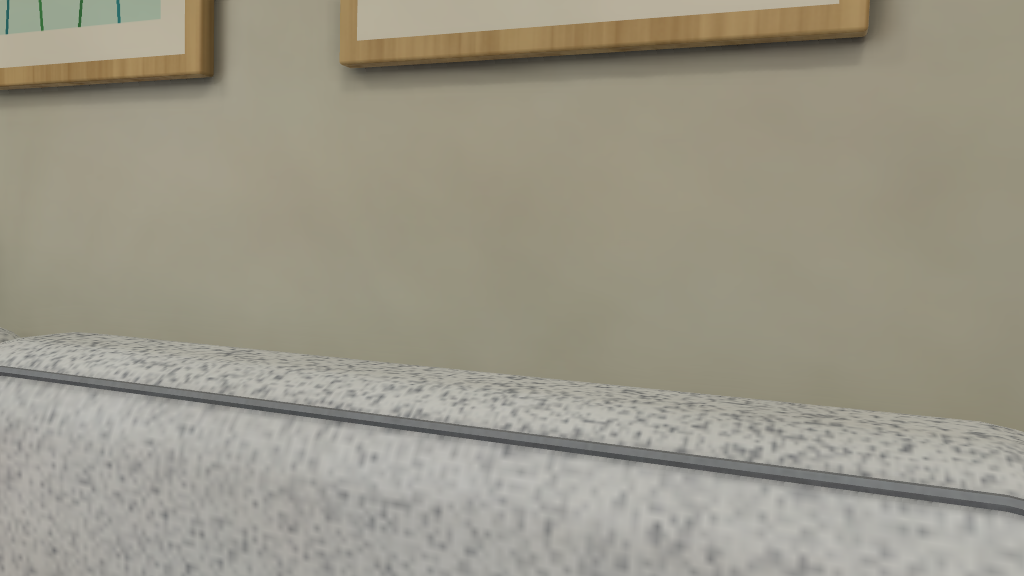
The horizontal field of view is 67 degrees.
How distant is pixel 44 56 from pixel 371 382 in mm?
841

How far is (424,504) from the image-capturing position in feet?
1.520

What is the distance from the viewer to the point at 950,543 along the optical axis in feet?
1.203

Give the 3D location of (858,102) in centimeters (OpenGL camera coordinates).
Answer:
(31.7, 16.9, -70.9)

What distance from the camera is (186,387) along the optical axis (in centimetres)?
56.1

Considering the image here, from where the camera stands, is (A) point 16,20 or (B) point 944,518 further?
(A) point 16,20

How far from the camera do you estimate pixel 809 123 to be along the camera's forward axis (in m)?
0.726

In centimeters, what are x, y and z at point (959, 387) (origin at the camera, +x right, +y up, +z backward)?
(39.8, -8.8, -69.0)

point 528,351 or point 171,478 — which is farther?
point 528,351

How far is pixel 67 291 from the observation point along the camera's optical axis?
43.09 inches

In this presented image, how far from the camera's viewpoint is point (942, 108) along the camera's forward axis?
0.685 meters

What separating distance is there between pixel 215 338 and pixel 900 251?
797 millimetres

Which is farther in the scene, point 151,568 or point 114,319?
point 114,319

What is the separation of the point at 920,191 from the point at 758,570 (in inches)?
17.66

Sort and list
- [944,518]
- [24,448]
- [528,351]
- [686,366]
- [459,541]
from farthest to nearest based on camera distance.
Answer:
[528,351] > [686,366] > [24,448] > [459,541] > [944,518]

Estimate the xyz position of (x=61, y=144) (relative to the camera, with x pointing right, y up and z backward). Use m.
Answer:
(-0.630, 0.201, -1.085)

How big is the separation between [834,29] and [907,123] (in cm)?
10.7

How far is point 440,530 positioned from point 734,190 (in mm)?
458

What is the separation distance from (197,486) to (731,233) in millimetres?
520

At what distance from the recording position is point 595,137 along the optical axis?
0.802 metres

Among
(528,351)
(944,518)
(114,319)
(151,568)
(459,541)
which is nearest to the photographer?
(944,518)

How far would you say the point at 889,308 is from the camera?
70.8cm

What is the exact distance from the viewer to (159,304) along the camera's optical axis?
3.387ft
